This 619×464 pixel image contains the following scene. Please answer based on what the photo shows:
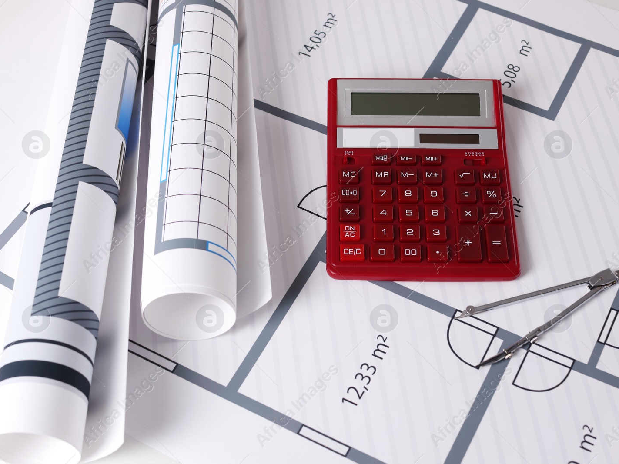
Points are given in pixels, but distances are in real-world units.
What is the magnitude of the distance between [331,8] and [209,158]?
0.32 metres

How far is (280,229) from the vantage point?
0.52 meters

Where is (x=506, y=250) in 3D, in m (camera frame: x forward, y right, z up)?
(0.49, 0.18, -0.02)

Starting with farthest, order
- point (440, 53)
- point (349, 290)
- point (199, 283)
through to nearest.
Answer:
point (440, 53)
point (349, 290)
point (199, 283)

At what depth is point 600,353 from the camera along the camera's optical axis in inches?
18.6

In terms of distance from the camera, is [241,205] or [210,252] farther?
[241,205]

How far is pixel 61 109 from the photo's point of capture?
1.71 feet

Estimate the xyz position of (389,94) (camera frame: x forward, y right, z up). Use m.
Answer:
(0.56, 0.08, 0.14)

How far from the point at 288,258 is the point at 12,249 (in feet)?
0.86

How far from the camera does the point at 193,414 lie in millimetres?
440

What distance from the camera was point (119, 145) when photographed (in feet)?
1.70

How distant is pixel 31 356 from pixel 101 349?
0.07 m

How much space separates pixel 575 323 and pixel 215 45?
1.41ft

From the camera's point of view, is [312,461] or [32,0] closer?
[312,461]

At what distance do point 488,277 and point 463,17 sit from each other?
35 cm

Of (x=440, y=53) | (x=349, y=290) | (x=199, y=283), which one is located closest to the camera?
(x=199, y=283)

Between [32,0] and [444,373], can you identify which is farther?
[32,0]

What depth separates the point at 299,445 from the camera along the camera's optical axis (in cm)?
43

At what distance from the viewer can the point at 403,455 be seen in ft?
1.41

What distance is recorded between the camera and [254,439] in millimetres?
432

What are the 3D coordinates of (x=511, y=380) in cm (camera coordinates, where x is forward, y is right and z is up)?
(46, 17, -13)

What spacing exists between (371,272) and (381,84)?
0.20 m

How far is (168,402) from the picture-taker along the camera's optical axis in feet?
1.46
